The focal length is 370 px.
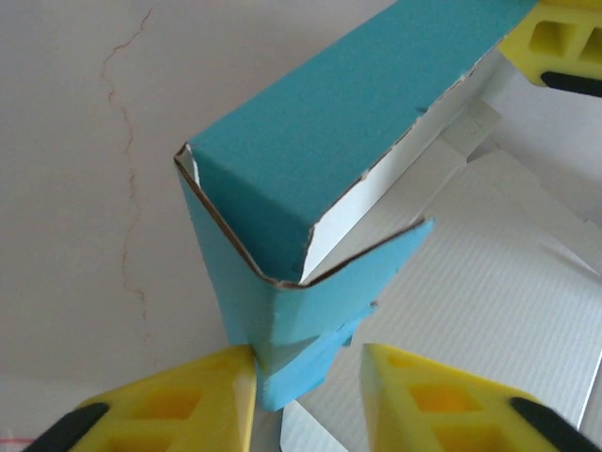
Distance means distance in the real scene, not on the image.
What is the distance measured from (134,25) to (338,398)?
254 millimetres

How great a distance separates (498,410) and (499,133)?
276 mm

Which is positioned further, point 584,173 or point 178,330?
point 584,173

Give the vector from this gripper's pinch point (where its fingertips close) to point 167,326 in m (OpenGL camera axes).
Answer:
(-0.061, -0.010, -0.070)

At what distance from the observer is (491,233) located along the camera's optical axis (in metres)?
0.236

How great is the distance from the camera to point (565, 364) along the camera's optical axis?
0.206 meters

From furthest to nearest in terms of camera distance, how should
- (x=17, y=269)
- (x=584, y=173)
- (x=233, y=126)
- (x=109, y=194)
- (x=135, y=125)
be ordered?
1. (x=584, y=173)
2. (x=135, y=125)
3. (x=109, y=194)
4. (x=17, y=269)
5. (x=233, y=126)

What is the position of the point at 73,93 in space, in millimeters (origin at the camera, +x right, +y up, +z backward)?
(-127, 74, -204)

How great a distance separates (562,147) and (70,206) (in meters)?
0.351

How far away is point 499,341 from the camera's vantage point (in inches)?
7.94

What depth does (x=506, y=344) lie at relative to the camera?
0.202 metres

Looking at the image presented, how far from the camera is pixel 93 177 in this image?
185mm

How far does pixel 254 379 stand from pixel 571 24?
0.122 m

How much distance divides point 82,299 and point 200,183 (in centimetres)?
13.1

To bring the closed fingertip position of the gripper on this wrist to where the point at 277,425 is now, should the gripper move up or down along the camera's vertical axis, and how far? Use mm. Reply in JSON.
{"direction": "down", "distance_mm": 50}

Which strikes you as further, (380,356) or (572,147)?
(572,147)

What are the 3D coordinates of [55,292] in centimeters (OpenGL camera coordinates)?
(-10.6, -2.9, -15.8)

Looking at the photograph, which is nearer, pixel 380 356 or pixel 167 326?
pixel 380 356

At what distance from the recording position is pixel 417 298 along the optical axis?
7.91 inches

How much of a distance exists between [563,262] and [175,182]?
0.248 meters

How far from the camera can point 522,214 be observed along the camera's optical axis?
0.825ft

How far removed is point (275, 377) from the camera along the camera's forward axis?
98 millimetres

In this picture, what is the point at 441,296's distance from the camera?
20.5cm

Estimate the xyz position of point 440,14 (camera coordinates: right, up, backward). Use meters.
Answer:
(0.030, 0.046, -0.080)

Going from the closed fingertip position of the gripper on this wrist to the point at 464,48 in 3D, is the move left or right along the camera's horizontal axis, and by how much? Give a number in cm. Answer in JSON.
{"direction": "right", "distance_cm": 3.1}

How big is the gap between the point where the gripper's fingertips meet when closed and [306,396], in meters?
0.082

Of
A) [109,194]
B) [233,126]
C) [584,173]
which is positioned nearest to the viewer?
[233,126]
